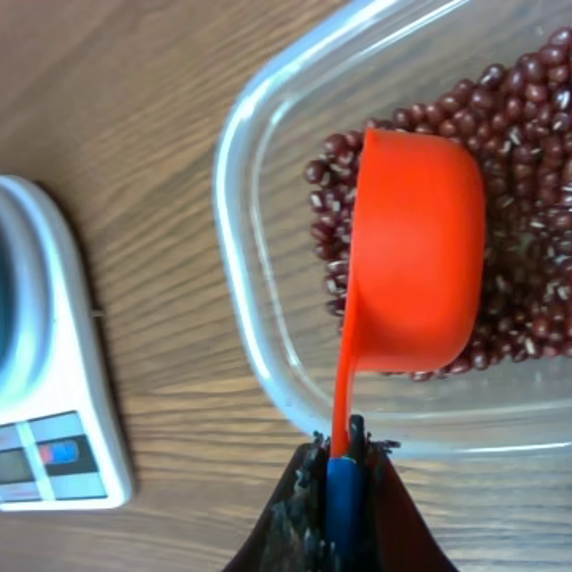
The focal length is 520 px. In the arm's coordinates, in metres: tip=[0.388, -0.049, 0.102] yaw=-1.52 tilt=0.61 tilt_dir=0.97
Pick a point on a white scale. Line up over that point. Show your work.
White scale: pixel (45, 439)
Where the gripper would land: (481, 374)
Error right in the image ≈ -0.278 m
Error up in the image ≈ -0.080 m
Image right, in the arm's axes = (cos(yaw), sin(yaw)) = (cos(-1.52), sin(-1.52)) = (0.051, -0.999)
Image up, in the arm's axes = (-sin(yaw), cos(yaw)) = (0.999, 0.051)
Move = error right × image right + error up × image up = -0.278 × (0.051, -0.999) + (-0.080) × (0.999, 0.051) = (-0.094, 0.274) m
Goal = tip + move = (0.388, -0.049) + (-0.094, 0.274) = (0.294, 0.225) m
Length of the move = √((-0.094)² + 0.274²) = 0.290 m
Lined up to begin with (within 0.02 m)? 0.290 ≥ 0.02, so no
